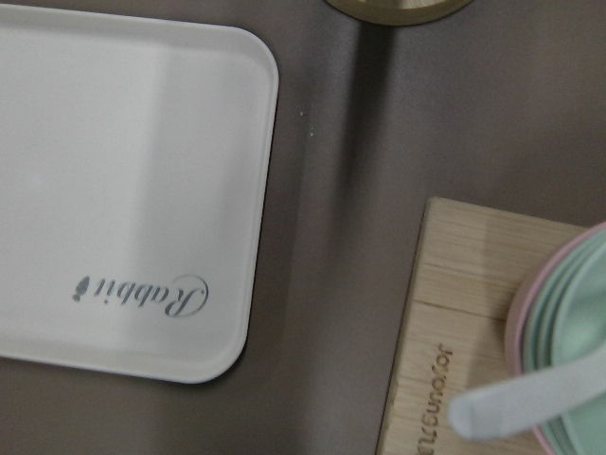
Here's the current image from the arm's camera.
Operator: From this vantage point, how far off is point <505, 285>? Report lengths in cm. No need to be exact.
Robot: 26 centimetres
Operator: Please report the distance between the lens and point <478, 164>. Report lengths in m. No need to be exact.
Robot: 0.28 metres
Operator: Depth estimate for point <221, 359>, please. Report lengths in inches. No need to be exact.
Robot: 11 inches
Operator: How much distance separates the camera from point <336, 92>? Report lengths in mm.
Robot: 283 millimetres
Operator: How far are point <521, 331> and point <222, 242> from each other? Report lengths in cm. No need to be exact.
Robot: 18 centimetres
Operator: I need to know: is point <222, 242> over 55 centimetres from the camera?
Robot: No
